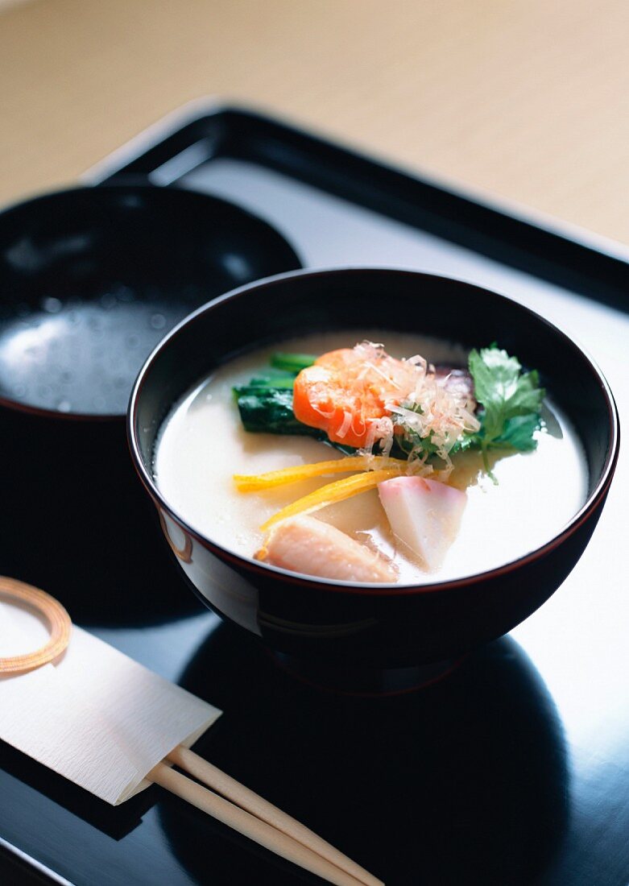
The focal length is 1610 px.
Measure how far the bowl foot at (365,675) and the chicken piece at (324,552) are from each other. Roughly is fine. Reply in plain English.

Measured point to point, the bowl foot at (365,675) and the chicken piece at (324,552) are 49mm apart.

Which object is physically larger, the bowl rim at (371,587) or the chicken piece at (324,552)? Reply in plain English.

Size-wise, of the chicken piece at (324,552) and the bowl rim at (371,587), the bigger one is the bowl rim.

how big is the white miso soup lengthwise
Roughly is fine. Reply in plain English.

End to end, the white miso soup spans about 115mm.

How much distance separates the camera from the bowl foot? Roughly is fine. Reply in plain English.

In camera coordinates, the bowl foot has a depth of 422mm.

Estimate depth: the white miso soup. Roughly is fine. Reply in plain English.

In this image, the depth of the white miso soup is roughly 417mm.

